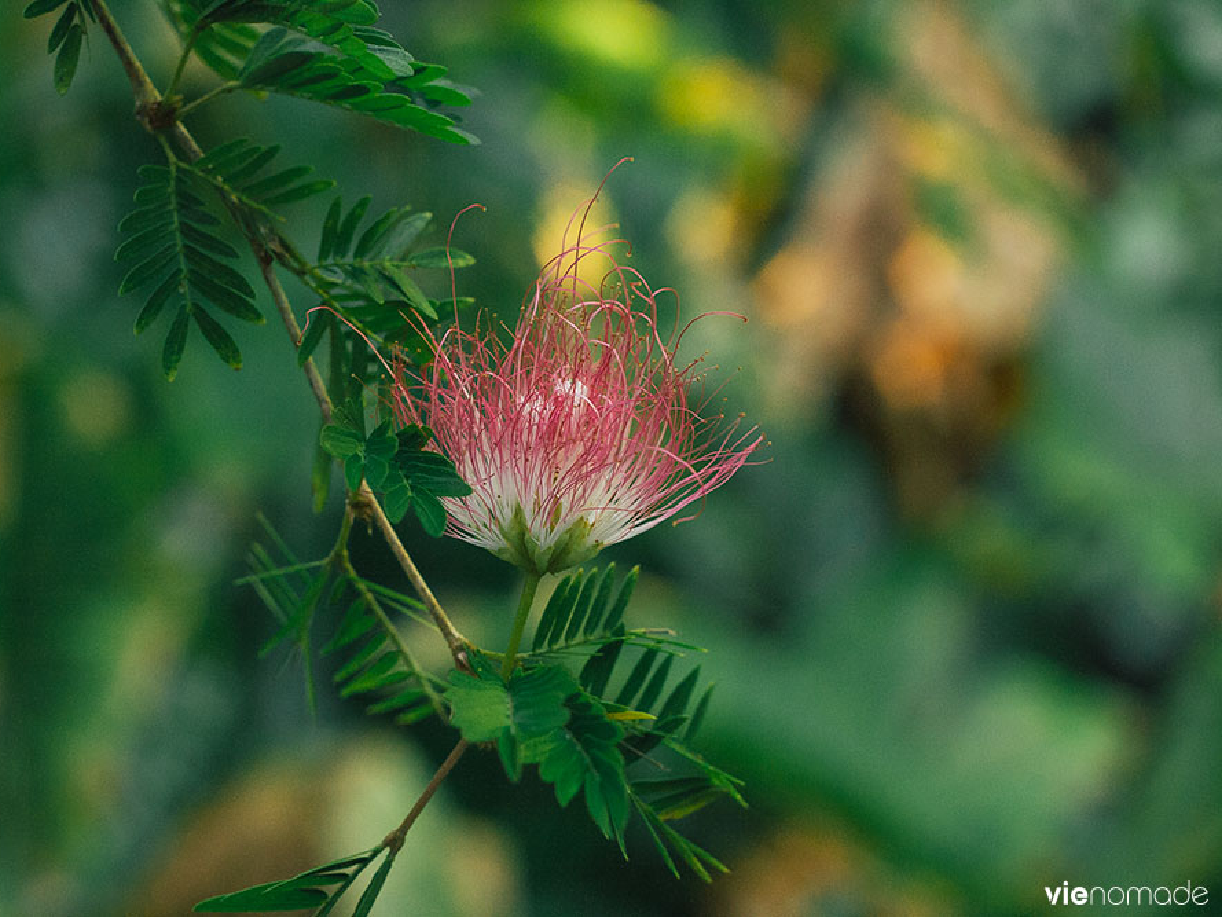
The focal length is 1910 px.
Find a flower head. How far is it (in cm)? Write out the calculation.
Position in the image: (571, 418)
Edges: (455, 465), (700, 363)
Size in pixels = sqrt((700 - 455)^2 + (465 - 363)^2) = 265 px
True size: about 4.3 cm
Distance from the camera = focal length * true size / size in pixels = 1910 * 4.3 / 265 = 31.0 cm
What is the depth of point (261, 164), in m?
0.304
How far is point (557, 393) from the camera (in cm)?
30.5
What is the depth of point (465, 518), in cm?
29.8
